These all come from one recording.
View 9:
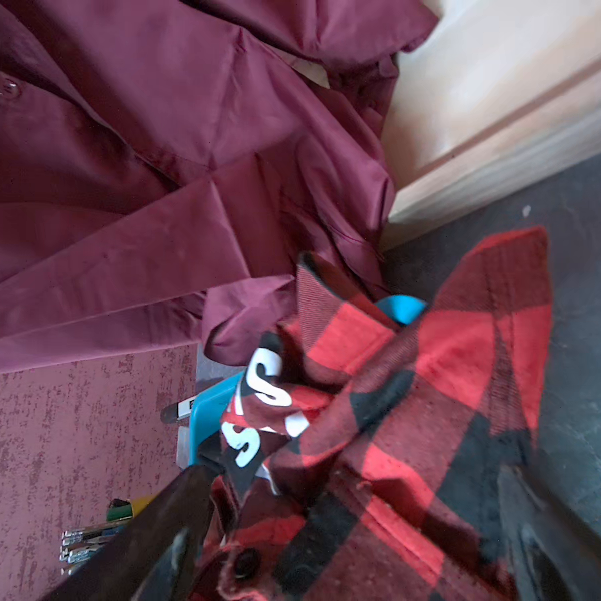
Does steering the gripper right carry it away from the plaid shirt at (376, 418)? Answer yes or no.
No
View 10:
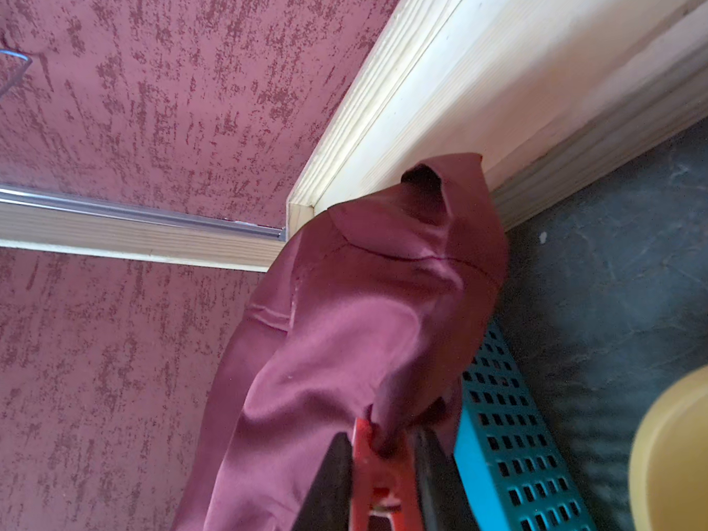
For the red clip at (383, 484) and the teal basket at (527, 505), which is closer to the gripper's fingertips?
The red clip
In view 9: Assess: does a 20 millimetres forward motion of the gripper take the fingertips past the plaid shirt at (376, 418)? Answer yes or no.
No
